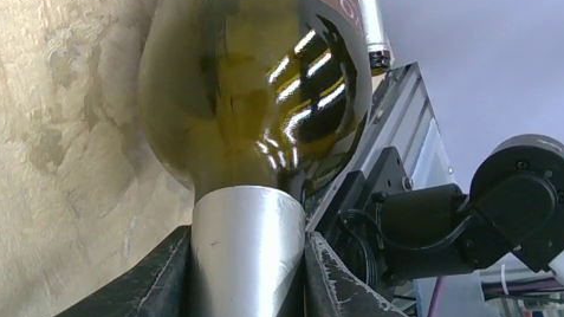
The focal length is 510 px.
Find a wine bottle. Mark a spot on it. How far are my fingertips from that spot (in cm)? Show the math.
Where the fingertips would meet: at (249, 239), depth ≈ 14.8 cm
Wine bottle: at (255, 60), depth ≈ 13.3 cm
Forward = object depth - fingertip depth = 13.3 - 14.8 = -1.5 cm
Right of the fingertips ≈ 0.2 cm
Down from the fingertips ≈ -4.9 cm
Distance = √(forward² + right² + down²) = √((-1.5)² + 0.2² + (-4.9)²) = 5.1 cm
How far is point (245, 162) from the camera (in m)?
0.127
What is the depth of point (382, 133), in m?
0.462
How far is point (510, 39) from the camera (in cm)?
55.8
